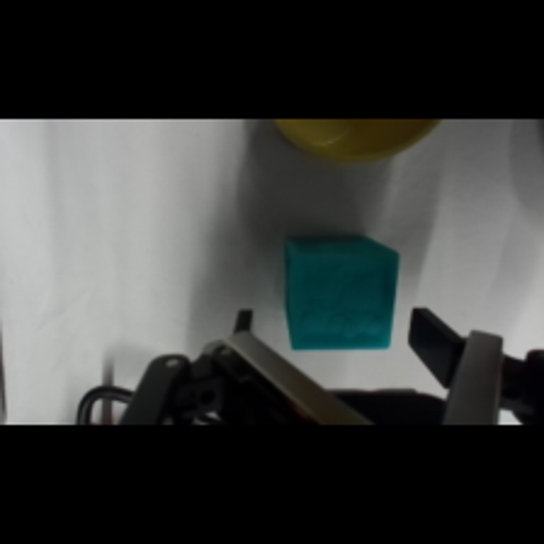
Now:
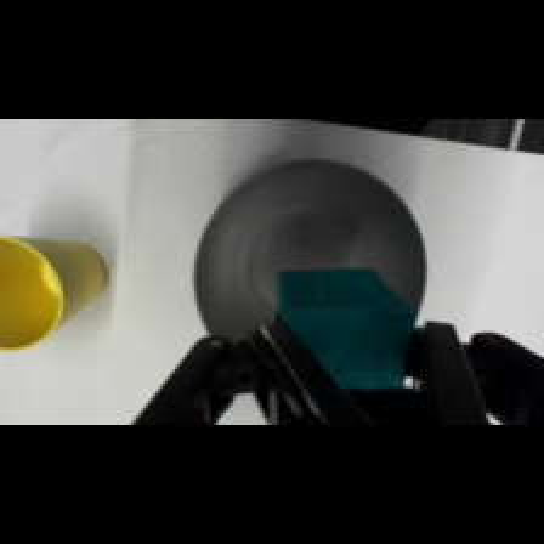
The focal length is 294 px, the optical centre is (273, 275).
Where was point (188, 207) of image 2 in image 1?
out of view
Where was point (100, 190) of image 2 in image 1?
out of view
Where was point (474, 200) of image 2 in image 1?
out of view
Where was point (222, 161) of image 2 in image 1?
out of view
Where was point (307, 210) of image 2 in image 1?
out of view
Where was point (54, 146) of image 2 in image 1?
out of view
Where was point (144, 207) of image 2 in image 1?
out of view
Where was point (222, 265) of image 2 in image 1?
out of view
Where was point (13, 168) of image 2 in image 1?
out of view
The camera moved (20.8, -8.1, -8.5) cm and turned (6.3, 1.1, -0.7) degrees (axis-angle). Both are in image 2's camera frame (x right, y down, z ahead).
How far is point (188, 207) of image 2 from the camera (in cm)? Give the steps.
In image 1: out of view, so can't triangulate
Depth ≈ 26.6 cm
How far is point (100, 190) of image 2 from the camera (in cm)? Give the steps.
In image 1: out of view, so can't triangulate
Depth ≈ 26.0 cm
